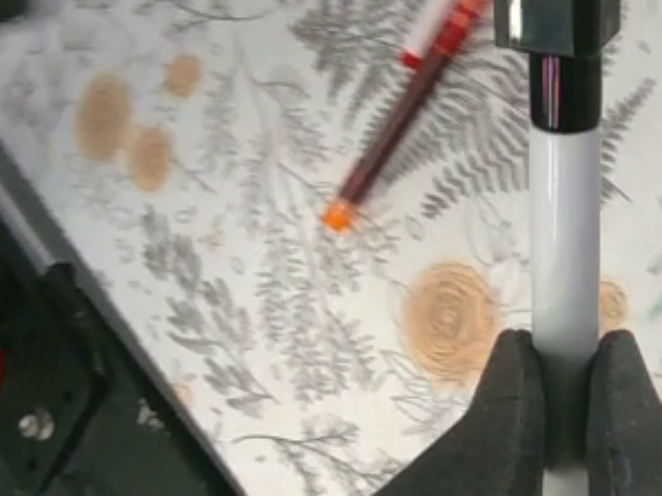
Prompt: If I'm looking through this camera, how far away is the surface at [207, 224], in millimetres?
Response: 413 millimetres.

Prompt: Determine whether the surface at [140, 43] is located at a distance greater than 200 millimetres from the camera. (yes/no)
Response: Yes.

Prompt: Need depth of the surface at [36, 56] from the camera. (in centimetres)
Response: 50.6 centimetres.

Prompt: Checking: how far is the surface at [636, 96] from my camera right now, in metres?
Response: 0.281 metres.

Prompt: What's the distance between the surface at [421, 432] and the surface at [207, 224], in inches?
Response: 5.3 inches.

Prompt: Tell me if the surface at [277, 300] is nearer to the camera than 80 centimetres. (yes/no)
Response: Yes.

